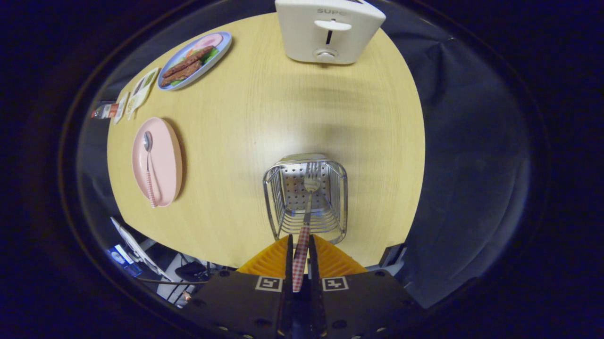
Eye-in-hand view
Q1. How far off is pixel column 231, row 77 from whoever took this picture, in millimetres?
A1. About 204 millimetres

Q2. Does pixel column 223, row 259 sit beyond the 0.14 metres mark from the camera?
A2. Yep

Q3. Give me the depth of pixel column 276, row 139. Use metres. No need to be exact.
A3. About 0.23 metres

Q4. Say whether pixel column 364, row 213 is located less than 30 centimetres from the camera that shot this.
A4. Yep

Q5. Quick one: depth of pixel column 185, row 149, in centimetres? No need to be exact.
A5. About 23 centimetres

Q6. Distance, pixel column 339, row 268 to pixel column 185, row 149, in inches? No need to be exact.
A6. About 13 inches

